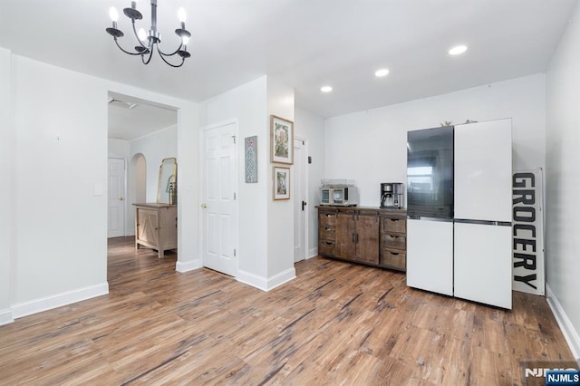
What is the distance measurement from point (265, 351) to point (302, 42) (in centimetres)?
271

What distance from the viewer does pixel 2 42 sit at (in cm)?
236

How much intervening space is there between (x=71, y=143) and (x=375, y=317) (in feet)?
12.5

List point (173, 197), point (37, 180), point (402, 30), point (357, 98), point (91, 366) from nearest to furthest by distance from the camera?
point (91, 366), point (402, 30), point (37, 180), point (357, 98), point (173, 197)

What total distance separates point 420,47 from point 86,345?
4015 mm

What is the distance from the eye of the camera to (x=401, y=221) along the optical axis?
3699 mm

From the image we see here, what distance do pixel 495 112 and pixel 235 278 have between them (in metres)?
4.20

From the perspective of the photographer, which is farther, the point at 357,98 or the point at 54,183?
the point at 357,98

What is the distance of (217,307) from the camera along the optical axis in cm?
273

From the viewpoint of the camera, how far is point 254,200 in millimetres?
3324

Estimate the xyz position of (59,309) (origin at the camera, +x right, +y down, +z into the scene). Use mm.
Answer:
(-2466, 1245, 2713)

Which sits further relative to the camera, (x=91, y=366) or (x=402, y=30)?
(x=402, y=30)

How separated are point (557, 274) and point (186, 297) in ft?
12.9

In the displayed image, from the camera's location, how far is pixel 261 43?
2410 millimetres

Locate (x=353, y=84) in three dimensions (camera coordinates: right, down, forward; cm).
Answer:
(86, -146, 343)

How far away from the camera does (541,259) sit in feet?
9.58

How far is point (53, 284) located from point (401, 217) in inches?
171

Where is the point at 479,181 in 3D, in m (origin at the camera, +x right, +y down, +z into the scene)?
(2.03, -0.12, 2.71)

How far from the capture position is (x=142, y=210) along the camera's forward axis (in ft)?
17.0

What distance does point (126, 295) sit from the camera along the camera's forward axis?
9.94 feet

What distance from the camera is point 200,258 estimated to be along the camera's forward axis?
4.14 metres

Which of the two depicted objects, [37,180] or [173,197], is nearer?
[37,180]

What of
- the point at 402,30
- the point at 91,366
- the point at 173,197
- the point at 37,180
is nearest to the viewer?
the point at 91,366
